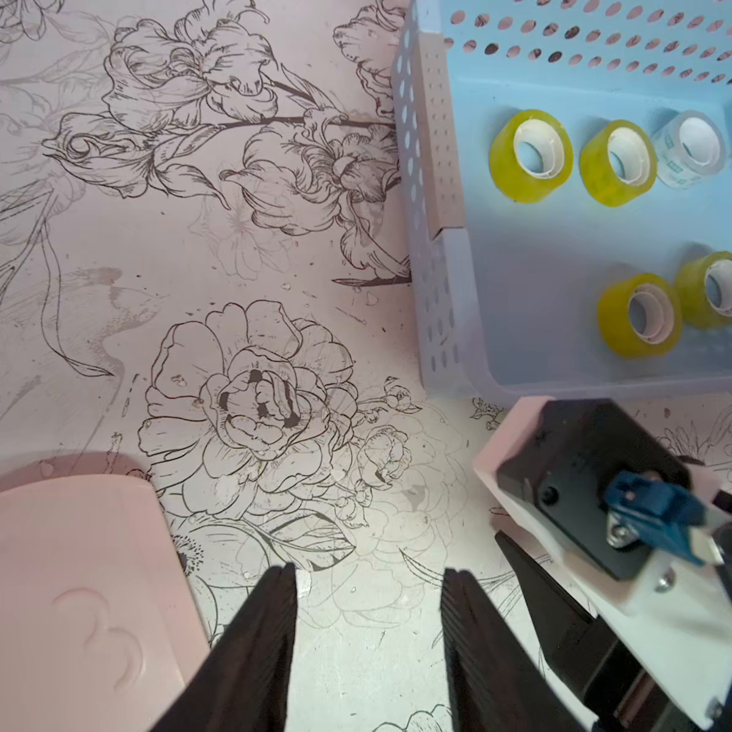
How far ahead of your fingertips is the colourless tape roll at (690, 141), counting only the way the gripper faces? Answer in meters.
0.265 meters
distance from fingertips to the yellow tape roll at (531, 128)? Answer in meters.
0.261 meters
hmm, the colourless tape roll at (690, 141)... left of my hand or right?
right
How much should the hand move up or down, in its own frame, to line up with the colourless tape roll at (690, 141)? Answer in meters.
0.086 meters up
